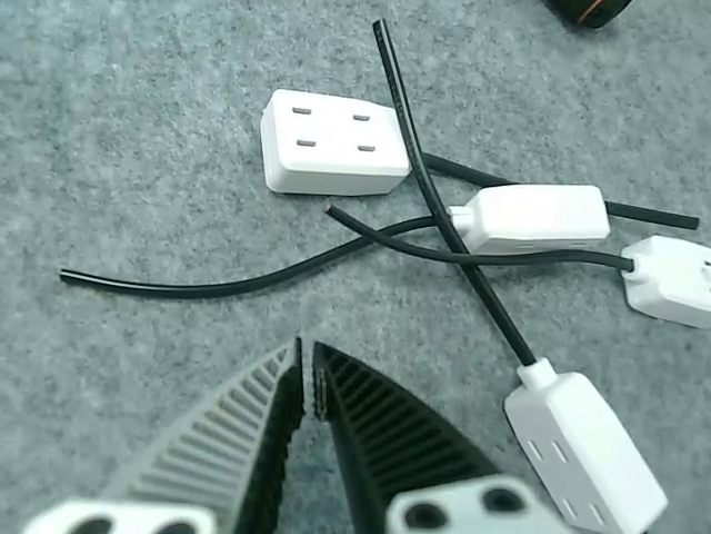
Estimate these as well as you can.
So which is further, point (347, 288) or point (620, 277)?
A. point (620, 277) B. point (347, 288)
A.
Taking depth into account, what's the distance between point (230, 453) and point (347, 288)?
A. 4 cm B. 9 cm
B.
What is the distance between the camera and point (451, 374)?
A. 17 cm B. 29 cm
A.
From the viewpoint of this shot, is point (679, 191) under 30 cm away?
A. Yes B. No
A.
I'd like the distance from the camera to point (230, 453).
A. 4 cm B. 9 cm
B.
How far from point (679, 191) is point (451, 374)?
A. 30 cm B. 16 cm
B.
